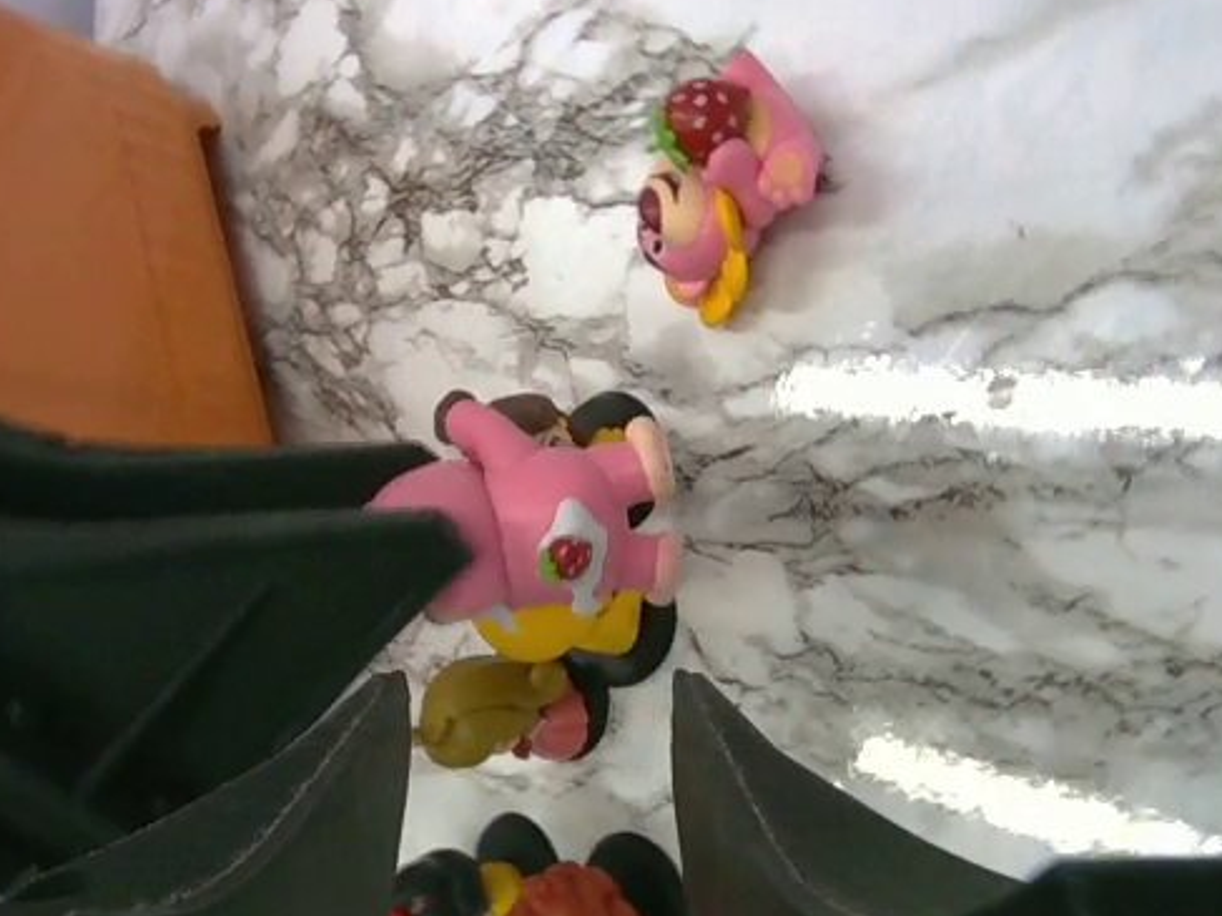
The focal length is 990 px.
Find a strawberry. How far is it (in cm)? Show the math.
Position in the image: (703, 111)
Edge pixels: (659, 149), (741, 87)
Apparent size = √((741 - 659)² + (149 - 87)²) = 103 px
True size ≈ 2.4 cm
Distance = focal length · true size / apparent size = 990 · 2.4 / 103 = 23.1 cm
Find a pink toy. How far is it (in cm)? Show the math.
Position in the image: (535, 510)
Edge pixels: (372, 501), (625, 519)
Apparent size = √((625 - 372)² + (519 - 501)²) = 254 px
True size ≈ 5.0 cm
Distance = focal length · true size / apparent size = 990 · 5.0 / 254 = 19.5 cm
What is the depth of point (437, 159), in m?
0.381
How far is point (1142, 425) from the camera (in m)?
0.215
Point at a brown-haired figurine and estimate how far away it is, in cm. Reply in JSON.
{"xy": [490, 706], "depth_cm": 30.0}
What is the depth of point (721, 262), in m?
0.265
